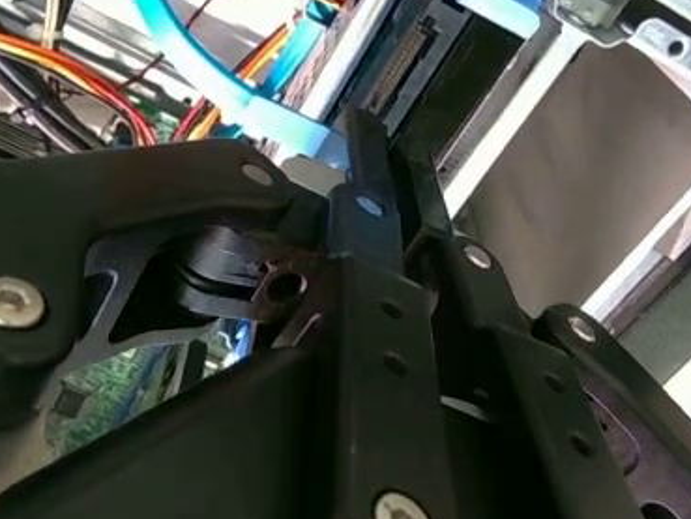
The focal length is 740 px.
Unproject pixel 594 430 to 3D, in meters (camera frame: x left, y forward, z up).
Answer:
(-0.030, 0.091, -0.020)

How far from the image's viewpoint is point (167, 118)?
1.049ft

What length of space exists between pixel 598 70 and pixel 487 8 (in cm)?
14.1

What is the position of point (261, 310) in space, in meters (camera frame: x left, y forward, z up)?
(0.013, 0.113, -0.008)

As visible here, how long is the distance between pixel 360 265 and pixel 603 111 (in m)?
0.179

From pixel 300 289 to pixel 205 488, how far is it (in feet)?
0.150

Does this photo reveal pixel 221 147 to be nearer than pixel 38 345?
No

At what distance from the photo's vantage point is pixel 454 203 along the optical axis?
176 mm

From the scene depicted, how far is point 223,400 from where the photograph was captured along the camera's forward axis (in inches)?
3.12

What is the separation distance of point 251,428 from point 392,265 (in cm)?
3.9

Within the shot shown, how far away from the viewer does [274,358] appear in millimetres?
89

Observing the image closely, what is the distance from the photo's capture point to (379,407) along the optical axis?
79 mm

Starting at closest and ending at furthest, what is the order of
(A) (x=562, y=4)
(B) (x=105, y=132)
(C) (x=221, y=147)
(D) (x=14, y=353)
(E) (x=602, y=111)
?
1. (D) (x=14, y=353)
2. (C) (x=221, y=147)
3. (A) (x=562, y=4)
4. (E) (x=602, y=111)
5. (B) (x=105, y=132)

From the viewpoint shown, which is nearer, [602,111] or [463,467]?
[463,467]

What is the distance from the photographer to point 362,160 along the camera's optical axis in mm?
136

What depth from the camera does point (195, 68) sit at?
149 millimetres

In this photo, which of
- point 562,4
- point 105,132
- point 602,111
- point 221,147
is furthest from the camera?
point 105,132

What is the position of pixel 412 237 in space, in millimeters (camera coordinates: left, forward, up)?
(-12, 129, 4)

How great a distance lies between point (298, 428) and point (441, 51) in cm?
10.2

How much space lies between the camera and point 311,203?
0.118 meters

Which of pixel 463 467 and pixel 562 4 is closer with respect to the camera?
pixel 463 467

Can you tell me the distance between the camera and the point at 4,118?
307 millimetres

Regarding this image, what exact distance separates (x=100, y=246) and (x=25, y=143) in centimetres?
25.5
